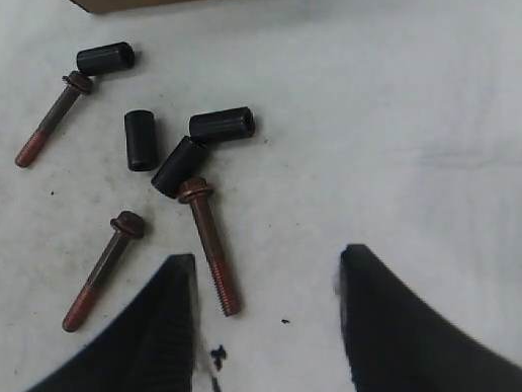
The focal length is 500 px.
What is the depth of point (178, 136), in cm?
29.2
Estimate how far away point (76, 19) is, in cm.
34.8
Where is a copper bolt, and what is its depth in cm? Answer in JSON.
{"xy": [79, 85], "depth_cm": 32.0}
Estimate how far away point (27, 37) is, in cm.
35.9
